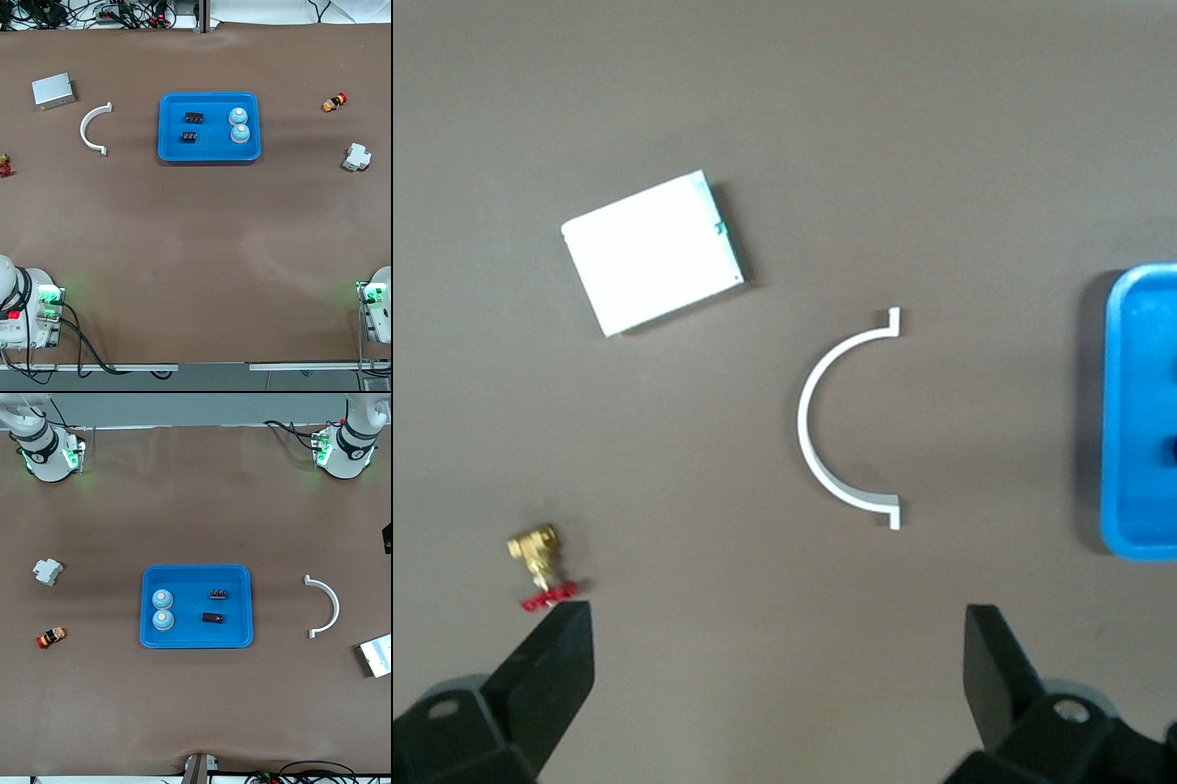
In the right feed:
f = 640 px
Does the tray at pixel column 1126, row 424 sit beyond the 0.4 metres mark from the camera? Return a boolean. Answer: True
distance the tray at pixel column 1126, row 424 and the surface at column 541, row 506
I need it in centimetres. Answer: About 55.5 centimetres
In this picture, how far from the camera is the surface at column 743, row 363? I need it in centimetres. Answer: About 58.5 centimetres
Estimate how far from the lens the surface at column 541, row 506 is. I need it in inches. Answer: About 24.3 inches
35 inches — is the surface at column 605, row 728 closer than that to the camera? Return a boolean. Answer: True
